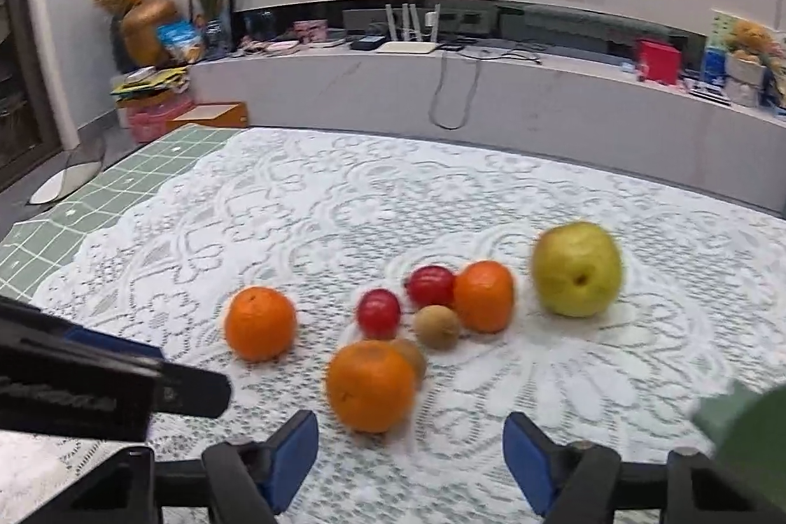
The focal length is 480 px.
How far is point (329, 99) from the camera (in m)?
1.662
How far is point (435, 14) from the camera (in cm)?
150.1
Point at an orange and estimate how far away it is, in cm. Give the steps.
Pixel: (370, 386)
Edge pixels: (371, 340), (371, 434)
Span in pixels = 434 - 340 = 94 px
Actual span ≈ 4.7 cm
Distance from the camera = focal length * actual span / span in pixels = 480 * 4.7 / 94 = 24.0 cm
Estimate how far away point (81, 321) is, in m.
0.327
